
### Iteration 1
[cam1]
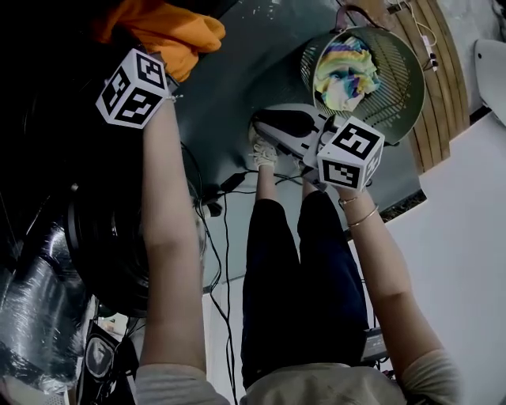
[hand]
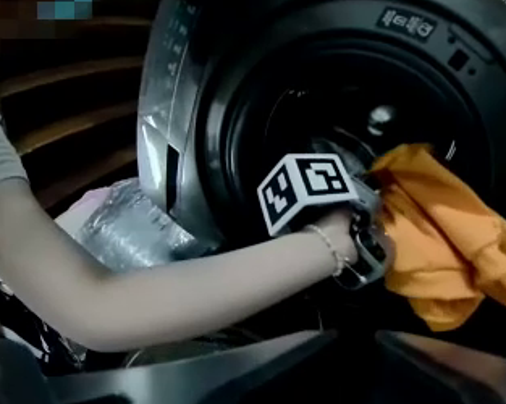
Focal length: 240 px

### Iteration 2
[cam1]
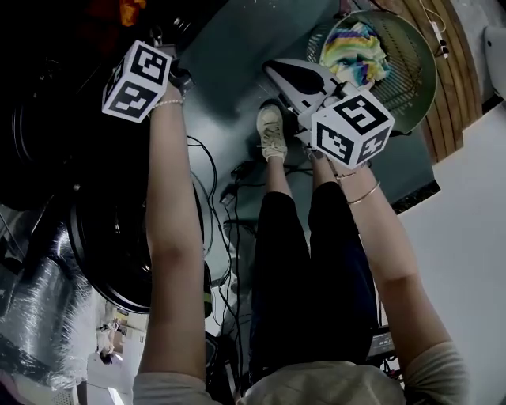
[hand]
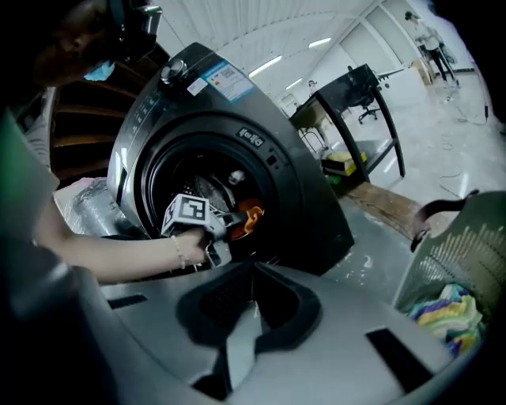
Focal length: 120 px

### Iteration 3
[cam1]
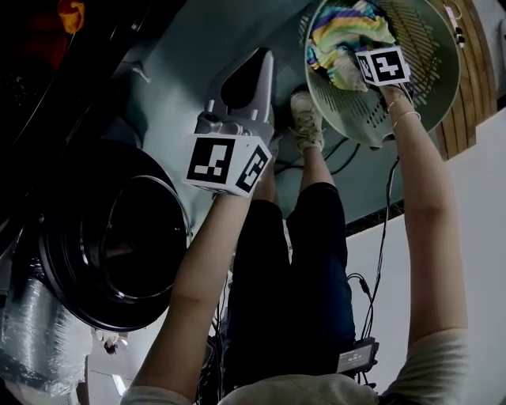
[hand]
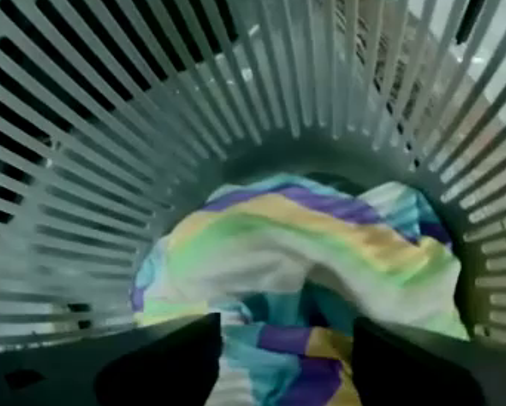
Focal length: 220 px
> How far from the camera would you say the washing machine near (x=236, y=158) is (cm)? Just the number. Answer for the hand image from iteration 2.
25.2
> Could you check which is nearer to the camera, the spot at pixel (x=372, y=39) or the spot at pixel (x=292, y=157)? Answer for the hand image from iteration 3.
spot at pixel (x=372, y=39)
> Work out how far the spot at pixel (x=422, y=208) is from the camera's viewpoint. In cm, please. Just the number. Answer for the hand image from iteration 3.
13.7
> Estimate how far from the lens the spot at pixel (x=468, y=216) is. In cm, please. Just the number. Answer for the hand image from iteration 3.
11.1
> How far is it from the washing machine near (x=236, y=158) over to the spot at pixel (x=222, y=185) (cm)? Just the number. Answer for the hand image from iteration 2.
48.8
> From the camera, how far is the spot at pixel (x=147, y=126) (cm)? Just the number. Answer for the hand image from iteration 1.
44.5
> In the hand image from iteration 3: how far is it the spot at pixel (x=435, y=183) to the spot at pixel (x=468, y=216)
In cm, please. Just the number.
3.4
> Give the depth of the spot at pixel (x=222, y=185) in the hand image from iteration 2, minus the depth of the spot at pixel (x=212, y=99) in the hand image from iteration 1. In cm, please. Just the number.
37.1
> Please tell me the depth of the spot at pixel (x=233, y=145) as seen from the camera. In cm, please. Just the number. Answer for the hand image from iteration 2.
23.8
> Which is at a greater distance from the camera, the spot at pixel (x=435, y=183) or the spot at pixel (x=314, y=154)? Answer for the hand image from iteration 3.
spot at pixel (x=314, y=154)
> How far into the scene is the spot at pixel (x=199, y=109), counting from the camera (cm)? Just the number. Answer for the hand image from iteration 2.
19.3
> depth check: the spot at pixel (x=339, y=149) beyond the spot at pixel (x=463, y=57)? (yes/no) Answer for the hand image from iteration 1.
yes
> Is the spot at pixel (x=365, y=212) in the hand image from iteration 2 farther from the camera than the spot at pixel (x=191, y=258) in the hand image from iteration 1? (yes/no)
no
